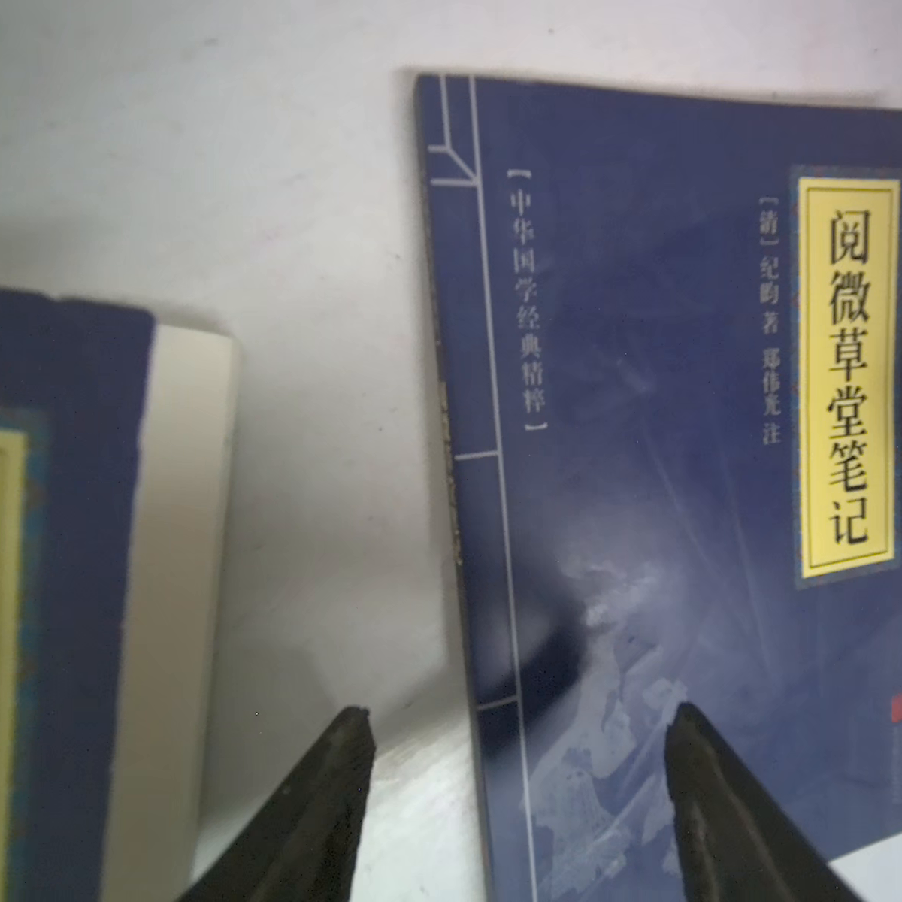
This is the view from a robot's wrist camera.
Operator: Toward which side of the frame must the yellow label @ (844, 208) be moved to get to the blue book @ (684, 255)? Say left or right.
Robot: left
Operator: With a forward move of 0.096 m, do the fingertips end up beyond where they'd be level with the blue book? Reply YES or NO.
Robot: YES
